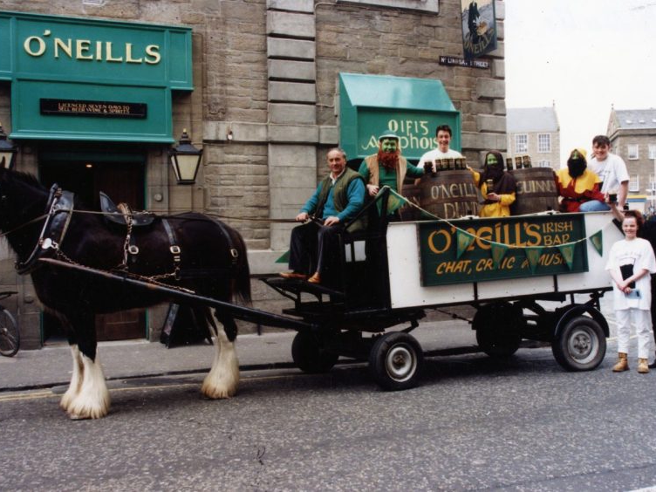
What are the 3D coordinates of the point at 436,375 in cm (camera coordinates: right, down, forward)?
(127, 151, 770)

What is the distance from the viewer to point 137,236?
21.2ft

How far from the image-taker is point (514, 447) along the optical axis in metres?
4.81

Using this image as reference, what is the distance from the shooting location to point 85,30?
1041 centimetres

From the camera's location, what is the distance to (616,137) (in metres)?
71.9

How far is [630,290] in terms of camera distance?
745 cm

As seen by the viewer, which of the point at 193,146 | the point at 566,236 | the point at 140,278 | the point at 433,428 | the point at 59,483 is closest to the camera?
the point at 59,483

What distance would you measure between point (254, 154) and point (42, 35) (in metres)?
3.74

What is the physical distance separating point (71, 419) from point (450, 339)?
20.3ft

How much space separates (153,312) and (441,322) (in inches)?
212

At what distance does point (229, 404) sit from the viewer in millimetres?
6453

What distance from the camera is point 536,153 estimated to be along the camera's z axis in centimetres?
7688

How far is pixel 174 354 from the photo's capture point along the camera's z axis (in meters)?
9.67

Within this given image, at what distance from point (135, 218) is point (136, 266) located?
474 millimetres

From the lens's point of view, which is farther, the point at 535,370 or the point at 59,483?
the point at 535,370

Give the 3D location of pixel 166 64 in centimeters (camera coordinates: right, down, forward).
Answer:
(-263, -294, 1082)

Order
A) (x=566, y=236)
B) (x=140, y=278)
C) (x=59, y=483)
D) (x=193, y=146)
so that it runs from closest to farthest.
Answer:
(x=59, y=483)
(x=140, y=278)
(x=566, y=236)
(x=193, y=146)

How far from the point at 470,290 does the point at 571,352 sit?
5.14ft

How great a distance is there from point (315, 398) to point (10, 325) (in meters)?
5.34

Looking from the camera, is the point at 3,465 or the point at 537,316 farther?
the point at 537,316

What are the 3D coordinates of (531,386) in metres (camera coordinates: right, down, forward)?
(2.14, 1.47, 6.91)

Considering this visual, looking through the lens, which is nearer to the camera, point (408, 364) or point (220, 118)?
point (408, 364)

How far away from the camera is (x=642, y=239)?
7589 mm
